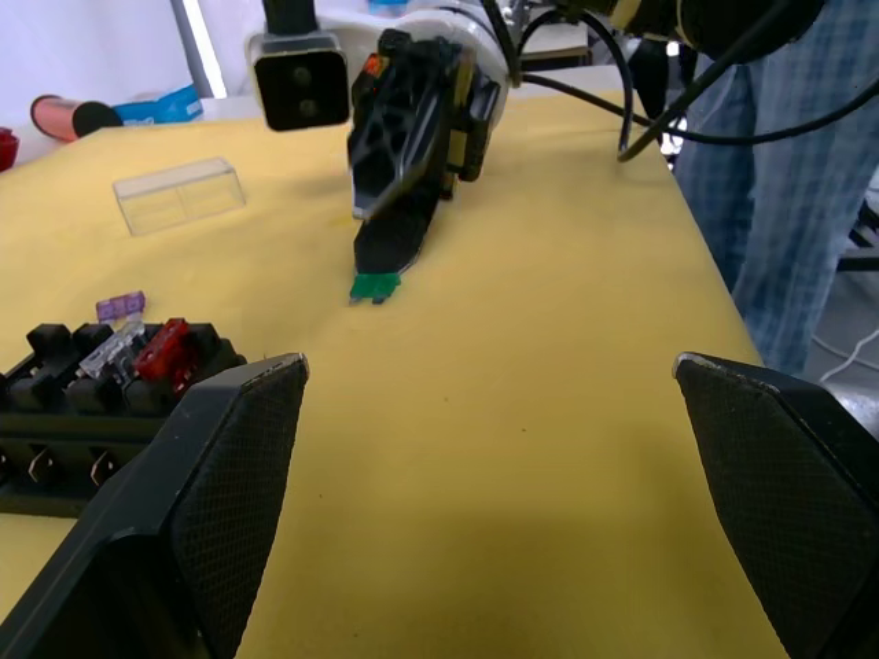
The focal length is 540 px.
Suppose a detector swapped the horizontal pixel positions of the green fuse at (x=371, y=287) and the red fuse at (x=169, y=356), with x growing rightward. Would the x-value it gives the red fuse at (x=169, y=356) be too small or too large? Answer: Too large
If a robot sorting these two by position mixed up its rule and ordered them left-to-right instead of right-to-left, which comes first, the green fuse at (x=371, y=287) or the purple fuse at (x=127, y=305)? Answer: The purple fuse
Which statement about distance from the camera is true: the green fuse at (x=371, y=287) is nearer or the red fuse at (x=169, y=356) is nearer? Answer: The red fuse is nearer
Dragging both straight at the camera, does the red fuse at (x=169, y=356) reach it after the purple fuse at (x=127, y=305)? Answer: No
